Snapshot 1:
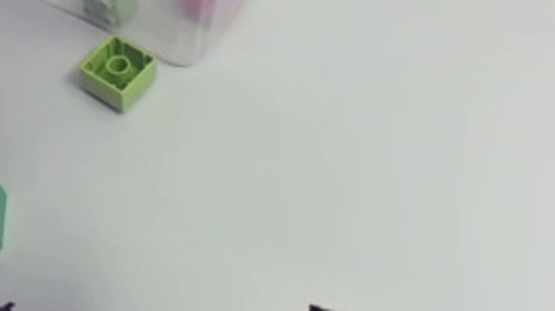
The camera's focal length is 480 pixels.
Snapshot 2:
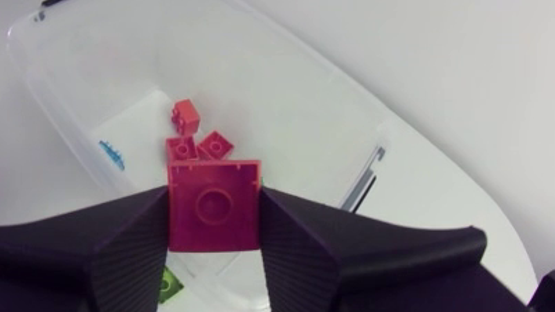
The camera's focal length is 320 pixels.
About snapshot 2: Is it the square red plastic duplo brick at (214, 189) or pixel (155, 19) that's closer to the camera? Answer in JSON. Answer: {"result": "square red plastic duplo brick at (214, 189)"}
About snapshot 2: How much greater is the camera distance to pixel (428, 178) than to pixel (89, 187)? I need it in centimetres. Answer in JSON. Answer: {"result_cm": 16.6}
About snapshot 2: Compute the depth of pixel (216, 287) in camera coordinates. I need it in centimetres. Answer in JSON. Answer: {"result_cm": 14.1}
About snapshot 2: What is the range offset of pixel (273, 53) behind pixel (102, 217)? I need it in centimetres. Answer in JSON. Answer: {"result_cm": 20.4}
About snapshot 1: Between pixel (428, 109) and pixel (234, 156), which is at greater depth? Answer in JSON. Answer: {"result": "pixel (428, 109)"}
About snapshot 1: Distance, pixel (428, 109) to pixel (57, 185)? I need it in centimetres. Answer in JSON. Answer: {"result_cm": 24.1}
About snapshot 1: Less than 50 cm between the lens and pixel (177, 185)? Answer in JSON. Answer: {"result": true}
